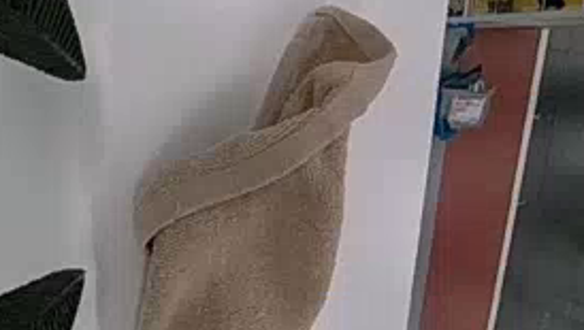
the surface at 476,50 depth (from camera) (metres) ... 2.1
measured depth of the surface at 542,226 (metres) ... 3.2
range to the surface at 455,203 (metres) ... 2.3
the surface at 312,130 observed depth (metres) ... 0.2
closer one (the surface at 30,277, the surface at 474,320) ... surface at 30,277
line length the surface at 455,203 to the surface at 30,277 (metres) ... 2.3
